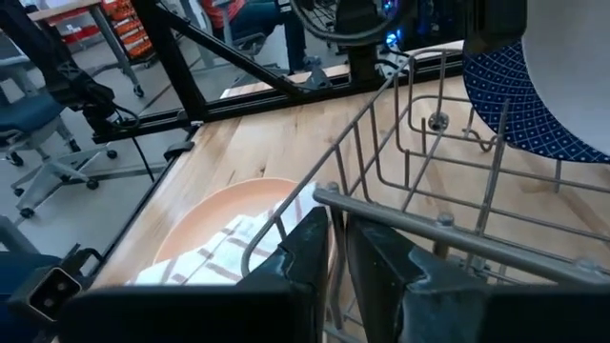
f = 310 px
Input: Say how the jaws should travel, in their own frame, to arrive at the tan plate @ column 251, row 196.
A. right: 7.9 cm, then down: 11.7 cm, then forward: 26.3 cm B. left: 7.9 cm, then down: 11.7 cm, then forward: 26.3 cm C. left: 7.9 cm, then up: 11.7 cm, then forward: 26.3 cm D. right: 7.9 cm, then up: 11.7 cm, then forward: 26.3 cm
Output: B. left: 7.9 cm, then down: 11.7 cm, then forward: 26.3 cm
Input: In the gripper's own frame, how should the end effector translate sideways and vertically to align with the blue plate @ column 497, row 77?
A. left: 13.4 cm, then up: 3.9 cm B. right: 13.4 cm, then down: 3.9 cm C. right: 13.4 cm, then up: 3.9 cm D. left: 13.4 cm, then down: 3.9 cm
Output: C. right: 13.4 cm, then up: 3.9 cm
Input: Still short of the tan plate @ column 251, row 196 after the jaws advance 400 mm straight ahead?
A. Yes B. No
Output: B. No
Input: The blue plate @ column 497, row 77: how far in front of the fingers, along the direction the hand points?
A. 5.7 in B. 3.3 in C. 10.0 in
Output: A. 5.7 in
